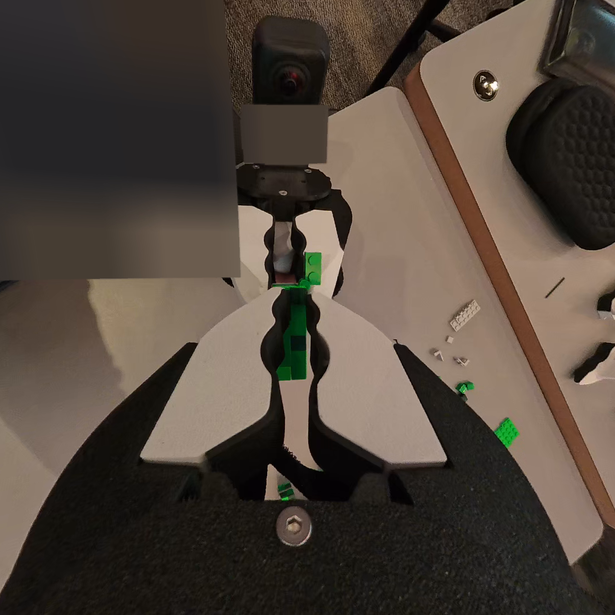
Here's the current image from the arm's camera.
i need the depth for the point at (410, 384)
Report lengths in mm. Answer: 81
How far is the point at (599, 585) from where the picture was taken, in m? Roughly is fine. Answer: 1.45
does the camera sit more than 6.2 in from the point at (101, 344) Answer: Yep
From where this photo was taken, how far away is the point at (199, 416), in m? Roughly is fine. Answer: 0.07
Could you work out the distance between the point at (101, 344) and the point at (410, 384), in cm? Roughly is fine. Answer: 34
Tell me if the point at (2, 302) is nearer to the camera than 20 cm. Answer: Nope
